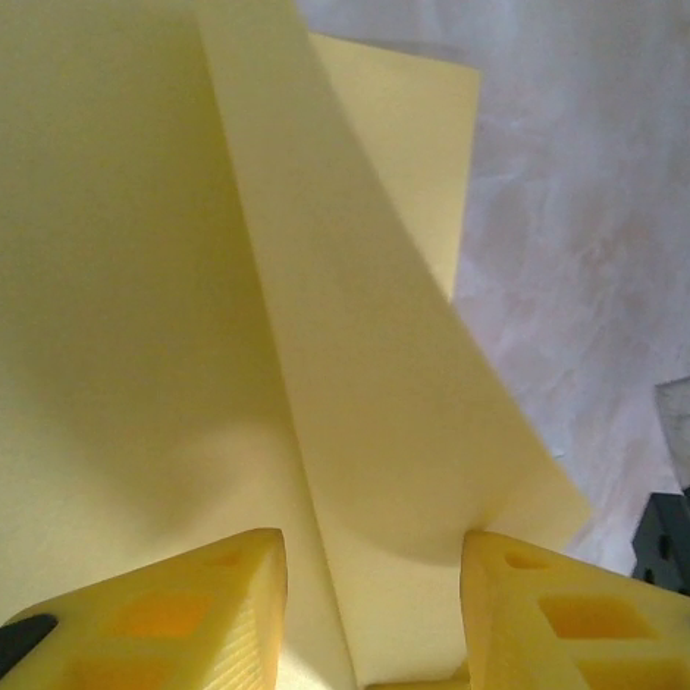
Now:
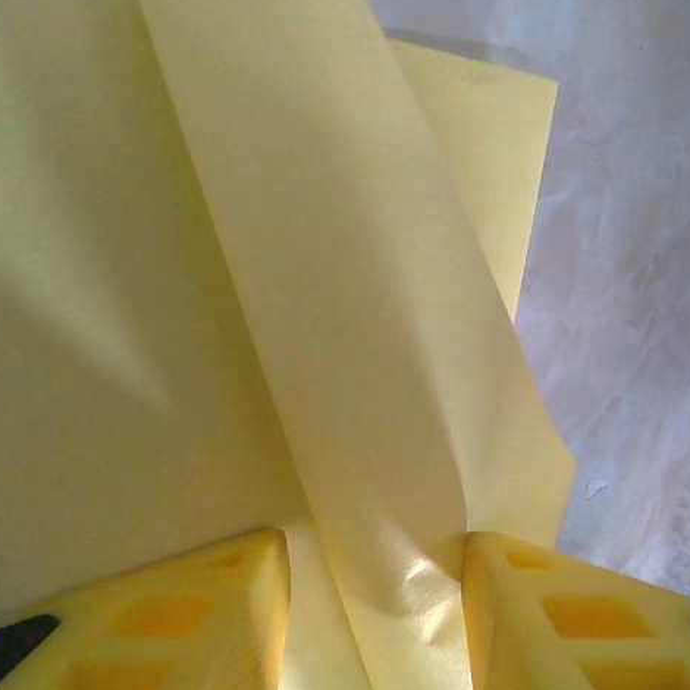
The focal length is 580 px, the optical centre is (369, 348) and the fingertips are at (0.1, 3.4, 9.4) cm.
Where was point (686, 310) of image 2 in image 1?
[636, 294]
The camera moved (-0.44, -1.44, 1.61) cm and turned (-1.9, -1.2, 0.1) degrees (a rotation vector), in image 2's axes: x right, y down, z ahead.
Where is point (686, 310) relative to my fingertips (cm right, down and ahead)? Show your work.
Same point in image 1: (636, 294)
Lens distortion: small
With the camera's turn undone = (636, 294) rotated by (1.9, 1.2, -0.1) degrees = (652, 273)
Parallax in y = 273 - 310 = -37 px
Pixels from centre = 273 - 348 = -75 px
Depth = (focal length * move down - pixels from centre * move ahead) / parallax = (580 * (-1.44) - (-75) * 1.61) / (-37) = (-835.2 - (-120.75)) / (-37) = -714.45 / (-37) = 19.3 cm
Right of the camera: about 10.7 cm
Down from the camera: about -1.3 cm
From the fingertips = (right, down, depth) - fingertips = (10.7, -1.3, 19.3) - (0.1, 3.4, 9.4) = (10.6, -4.7, 9.9) cm
Would the fingertips close on that exact spot? no
